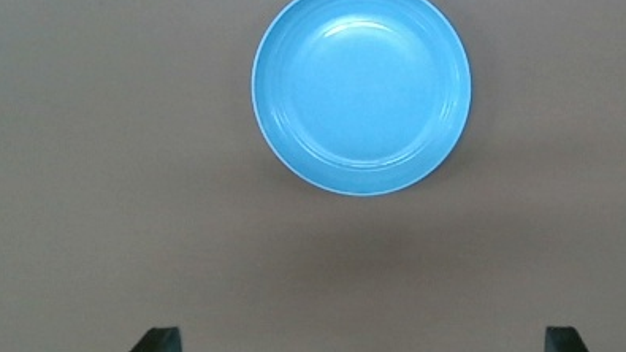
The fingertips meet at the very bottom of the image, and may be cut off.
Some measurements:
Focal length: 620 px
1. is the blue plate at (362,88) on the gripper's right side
nope
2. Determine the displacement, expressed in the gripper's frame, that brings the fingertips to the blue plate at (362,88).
30 mm to the left, 45 mm up and 413 mm forward
